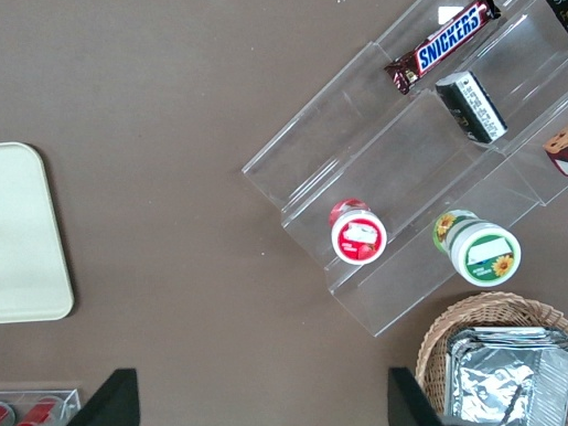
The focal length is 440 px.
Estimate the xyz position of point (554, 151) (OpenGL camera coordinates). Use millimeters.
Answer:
(269, 61, -433)

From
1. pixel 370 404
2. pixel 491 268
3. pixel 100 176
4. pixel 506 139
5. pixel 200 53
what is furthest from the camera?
pixel 370 404

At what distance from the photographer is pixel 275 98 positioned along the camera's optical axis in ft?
1.827

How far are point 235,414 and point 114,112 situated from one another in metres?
0.472

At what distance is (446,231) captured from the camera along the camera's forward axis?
0.416 m

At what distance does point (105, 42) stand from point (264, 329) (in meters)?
0.433

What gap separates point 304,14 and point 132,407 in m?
0.501

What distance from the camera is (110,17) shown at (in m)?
0.544

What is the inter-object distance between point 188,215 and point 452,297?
0.387 m

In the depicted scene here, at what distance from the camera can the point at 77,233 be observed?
616mm

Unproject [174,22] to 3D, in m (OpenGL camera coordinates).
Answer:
(-0.132, 0.231, -0.541)

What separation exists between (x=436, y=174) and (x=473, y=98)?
16.5 centimetres

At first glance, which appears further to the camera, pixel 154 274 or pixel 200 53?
pixel 154 274

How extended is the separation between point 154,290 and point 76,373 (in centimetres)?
19.1

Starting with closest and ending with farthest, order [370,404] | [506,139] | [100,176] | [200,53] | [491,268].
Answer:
[491,268] → [506,139] → [200,53] → [100,176] → [370,404]

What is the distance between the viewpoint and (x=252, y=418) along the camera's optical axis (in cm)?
67.0

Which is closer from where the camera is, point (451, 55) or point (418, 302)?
point (451, 55)

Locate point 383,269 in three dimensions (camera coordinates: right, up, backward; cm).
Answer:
(12.7, -7.3, -55.5)

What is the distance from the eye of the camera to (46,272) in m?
0.630

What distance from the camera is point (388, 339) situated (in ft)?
2.069

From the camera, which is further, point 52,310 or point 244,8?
point 52,310

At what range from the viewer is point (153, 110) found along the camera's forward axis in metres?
0.569

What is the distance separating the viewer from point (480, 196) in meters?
0.491
